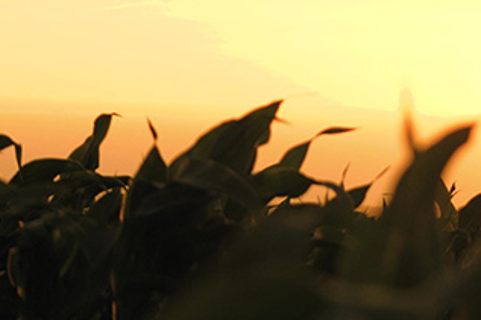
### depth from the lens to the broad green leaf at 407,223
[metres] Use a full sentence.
From where the picture was taken, the broad green leaf at 407,223 is about 2.48 m away.

